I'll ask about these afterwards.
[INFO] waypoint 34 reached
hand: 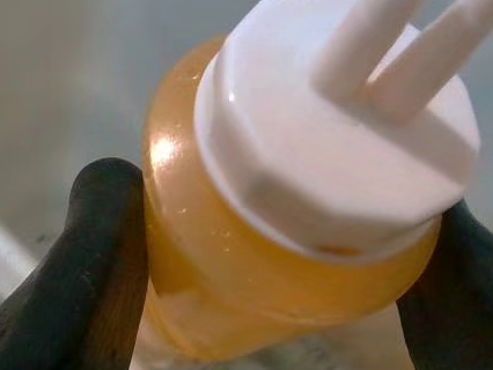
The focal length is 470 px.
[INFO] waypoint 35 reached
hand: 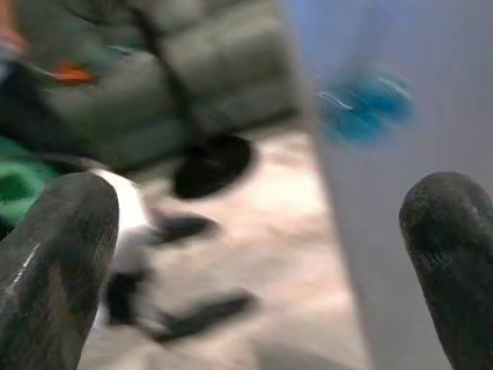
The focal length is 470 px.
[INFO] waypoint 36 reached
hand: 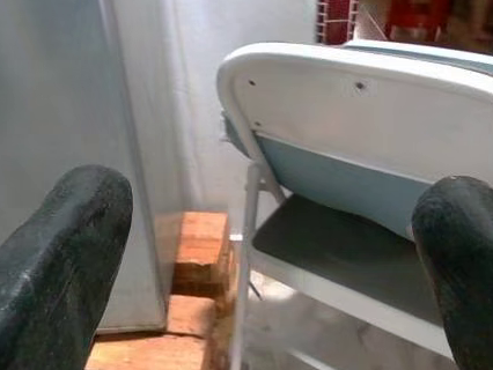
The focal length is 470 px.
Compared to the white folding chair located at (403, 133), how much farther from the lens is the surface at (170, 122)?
43.7 cm.
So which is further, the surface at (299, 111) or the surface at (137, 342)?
The surface at (137, 342).
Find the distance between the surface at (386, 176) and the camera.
56.0 cm.
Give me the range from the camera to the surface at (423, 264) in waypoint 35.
9.5 cm.
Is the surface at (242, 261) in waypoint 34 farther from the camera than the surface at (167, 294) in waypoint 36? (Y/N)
N.
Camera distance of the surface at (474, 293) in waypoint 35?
7.6 cm.
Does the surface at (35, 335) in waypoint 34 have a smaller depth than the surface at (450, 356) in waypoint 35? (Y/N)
Y.
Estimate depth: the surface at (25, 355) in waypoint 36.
5.9 cm.
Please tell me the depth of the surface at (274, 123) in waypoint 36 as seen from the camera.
59.5 cm.
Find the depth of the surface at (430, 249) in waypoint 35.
9.1 cm.
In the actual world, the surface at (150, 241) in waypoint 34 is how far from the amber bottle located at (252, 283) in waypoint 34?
2.1 cm.
